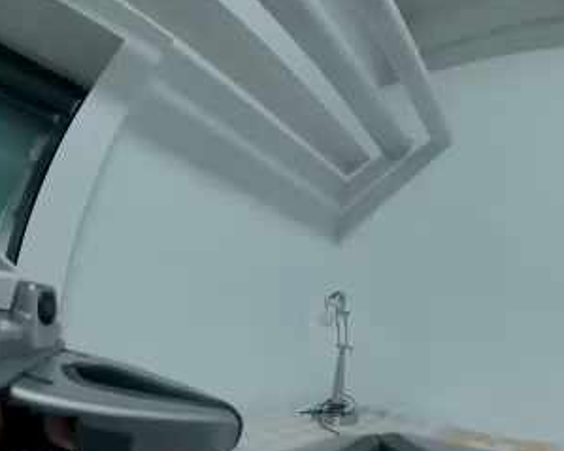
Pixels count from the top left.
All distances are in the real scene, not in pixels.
Please estimate how far the spot at x=457, y=146 lies from the spot at x=206, y=231. Answer: I'd say 1.01 meters.
Figure out whether the spot at x=414, y=306 or the spot at x=293, y=312 is nearer the camera. Answer: The spot at x=414, y=306 is nearer.
Could you estimate how far the spot at x=148, y=174 is from the camera? Answer: It's roughly 0.85 meters from the lens.
Is the spot at x=361, y=253 farther from the camera than the spot at x=355, y=157? Return a boolean. Answer: False
What is the Euclidean distance between the spot at x=414, y=306 and the spot at x=148, y=174? Answer: Best guess: 0.95 meters.
What depth does the camera see the spot at x=457, y=146 at? Answer: Approximately 1.04 meters.
Does the spot at x=206, y=231 sit beyond the 2 meters mark from the camera? Return a boolean. Answer: False
